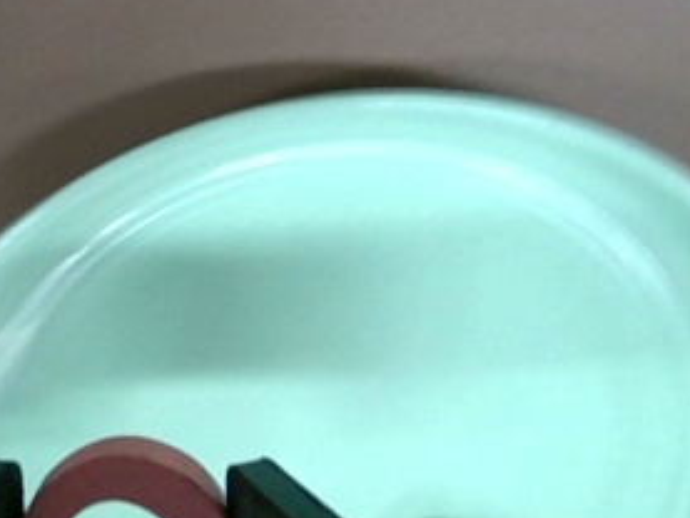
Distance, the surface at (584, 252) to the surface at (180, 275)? 8.0 centimeters
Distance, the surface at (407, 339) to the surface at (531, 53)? 6.4 centimeters
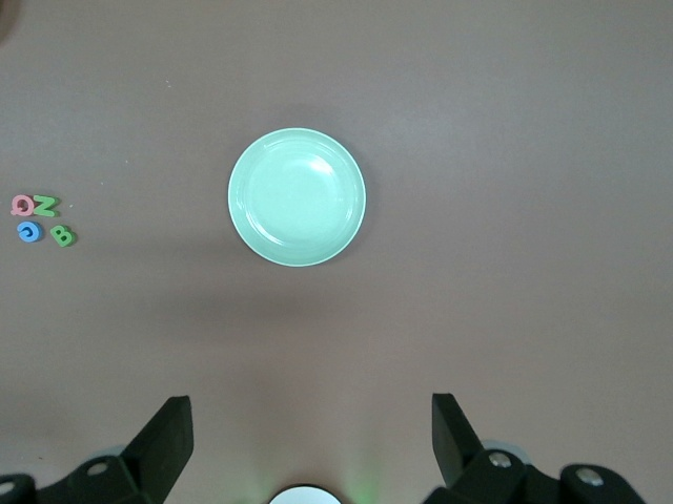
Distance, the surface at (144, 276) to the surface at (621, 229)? 73.7 centimeters
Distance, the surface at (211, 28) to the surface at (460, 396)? 67.5 centimeters
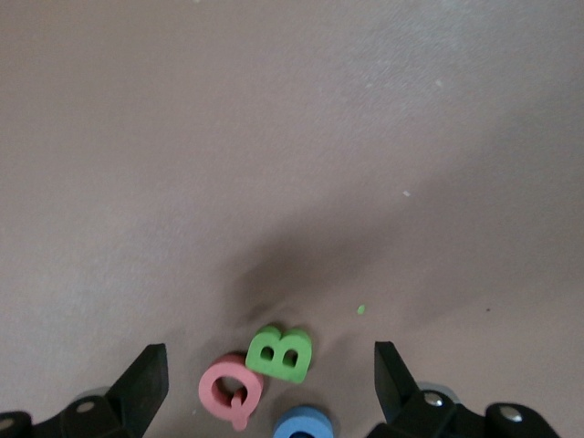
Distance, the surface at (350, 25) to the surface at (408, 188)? 8.0 centimeters
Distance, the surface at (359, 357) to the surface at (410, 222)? 7.5 centimeters
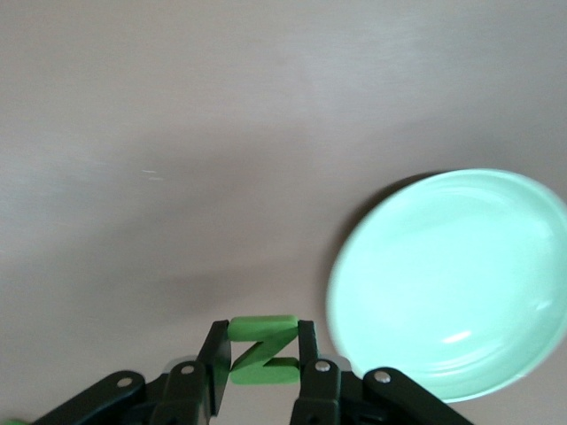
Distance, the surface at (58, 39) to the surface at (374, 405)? 27.6 centimeters
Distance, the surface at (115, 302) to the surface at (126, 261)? 3.7 centimeters
